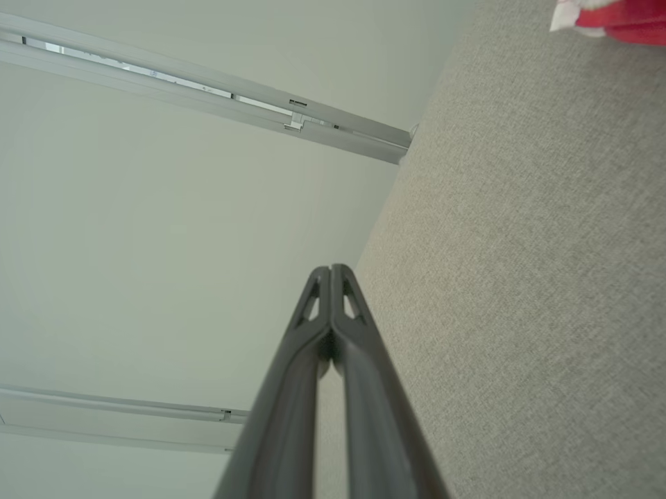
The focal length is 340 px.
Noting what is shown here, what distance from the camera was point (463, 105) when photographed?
285 millimetres

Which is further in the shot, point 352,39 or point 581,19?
point 352,39

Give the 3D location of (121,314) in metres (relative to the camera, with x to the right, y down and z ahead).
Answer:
(-0.536, 0.165, 0.834)

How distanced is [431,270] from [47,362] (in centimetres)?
109.9

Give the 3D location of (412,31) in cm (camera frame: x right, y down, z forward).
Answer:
(14.1, -38.8, 60.1)

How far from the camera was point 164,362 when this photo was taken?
0.942 meters

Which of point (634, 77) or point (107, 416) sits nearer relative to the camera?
point (634, 77)

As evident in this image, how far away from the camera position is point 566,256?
0.163m

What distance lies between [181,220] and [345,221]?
36.8 centimetres

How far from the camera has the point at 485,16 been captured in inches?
11.16

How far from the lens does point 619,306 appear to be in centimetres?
13.7

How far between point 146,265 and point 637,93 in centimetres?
85.7

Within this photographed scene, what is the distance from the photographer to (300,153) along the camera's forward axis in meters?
0.698

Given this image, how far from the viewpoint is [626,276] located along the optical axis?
13.7 cm

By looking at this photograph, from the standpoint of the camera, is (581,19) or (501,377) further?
(501,377)

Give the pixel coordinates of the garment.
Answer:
(660, 16)

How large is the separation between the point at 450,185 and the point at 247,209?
55.2 cm

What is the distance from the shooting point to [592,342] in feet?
0.475
